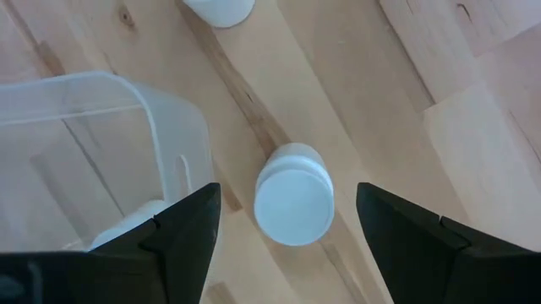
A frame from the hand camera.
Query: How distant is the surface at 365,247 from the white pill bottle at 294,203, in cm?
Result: about 10.9 cm
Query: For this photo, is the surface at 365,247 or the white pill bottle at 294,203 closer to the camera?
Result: the white pill bottle at 294,203
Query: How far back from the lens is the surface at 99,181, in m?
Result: about 0.214 m
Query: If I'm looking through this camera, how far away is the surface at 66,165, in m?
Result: about 0.214 m
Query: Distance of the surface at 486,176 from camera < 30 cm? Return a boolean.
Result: true
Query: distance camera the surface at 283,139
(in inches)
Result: about 8.0 in
